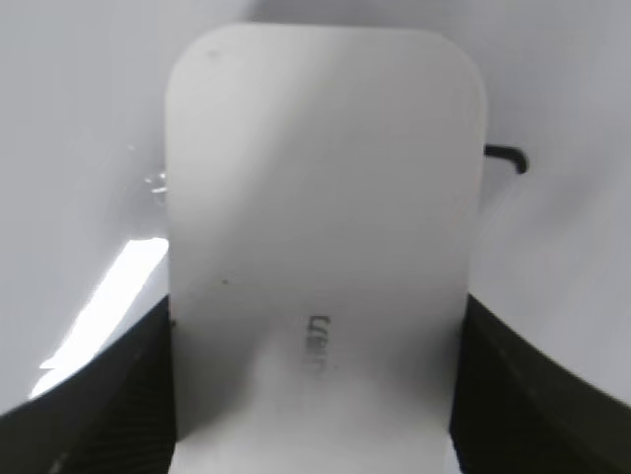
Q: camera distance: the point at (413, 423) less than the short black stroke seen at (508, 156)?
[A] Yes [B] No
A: [A]
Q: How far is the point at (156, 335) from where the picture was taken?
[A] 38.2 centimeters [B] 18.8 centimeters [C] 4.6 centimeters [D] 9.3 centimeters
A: [D]
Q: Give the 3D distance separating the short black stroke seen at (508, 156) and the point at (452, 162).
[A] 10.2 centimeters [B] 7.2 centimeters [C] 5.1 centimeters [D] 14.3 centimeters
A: [B]
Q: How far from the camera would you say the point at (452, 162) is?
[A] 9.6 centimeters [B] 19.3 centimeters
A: [A]
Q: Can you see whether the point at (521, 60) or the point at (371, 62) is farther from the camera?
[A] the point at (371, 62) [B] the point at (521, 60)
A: [B]
